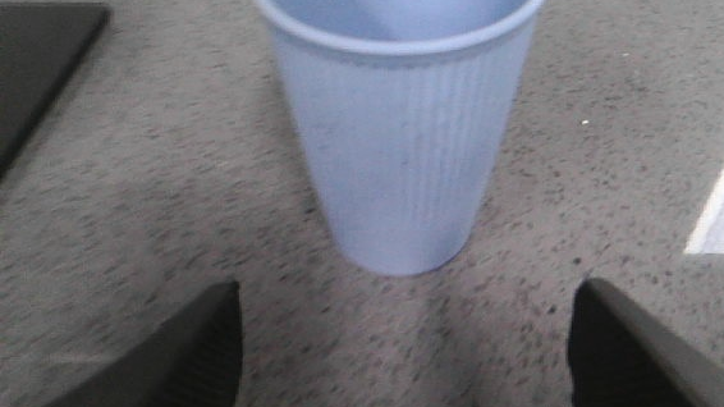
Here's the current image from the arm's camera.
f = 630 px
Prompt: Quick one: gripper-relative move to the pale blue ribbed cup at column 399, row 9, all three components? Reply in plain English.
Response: For the jaws to reach the pale blue ribbed cup, they need to travel 0.006 meters to the left, 0.041 meters up and 0.128 meters forward.

